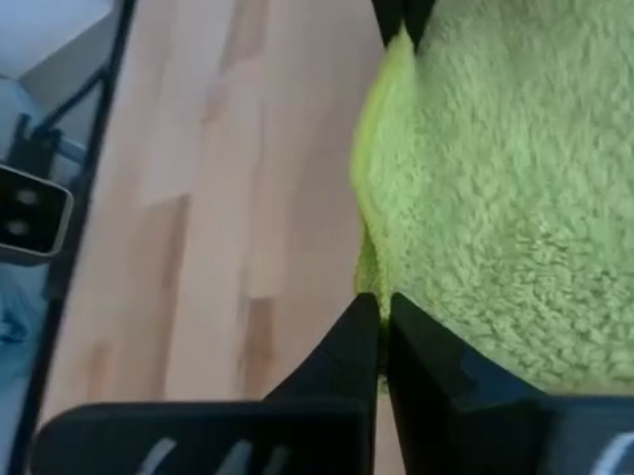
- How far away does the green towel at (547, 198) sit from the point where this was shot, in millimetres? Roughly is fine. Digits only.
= 109
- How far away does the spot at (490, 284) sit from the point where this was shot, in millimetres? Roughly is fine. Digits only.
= 108
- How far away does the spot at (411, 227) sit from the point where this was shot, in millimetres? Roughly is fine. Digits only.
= 120
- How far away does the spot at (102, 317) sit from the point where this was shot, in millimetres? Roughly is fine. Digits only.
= 227
